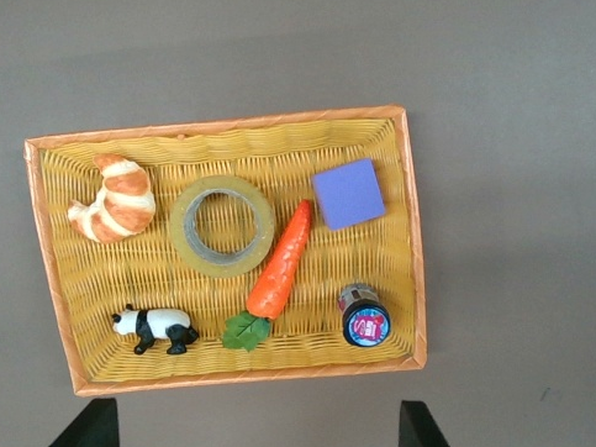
Input: Judging from the image, how far is the spot at (174, 446) from the spot at (459, 180)?
A) 0.82m
B) 0.48m
Output: B
Input: Tell me how far into the scene the spot at (463, 3) sits, measured from the camera.
A) 0.54m
B) 0.27m
C) 0.13m
D) 1.11m
Output: A
Input: The spot at (174, 446) — depth?
A) 0.59m
B) 1.03m
C) 1.79m
Output: A
Input: depth of the spot at (281, 240)
A) 1.15m
B) 2.48m
C) 0.54m
Output: C
Input: Can you tell how far the spot at (330, 347) is from the camera?
A) 0.55m
B) 0.13m
C) 0.27m
D) 0.06m
Output: A
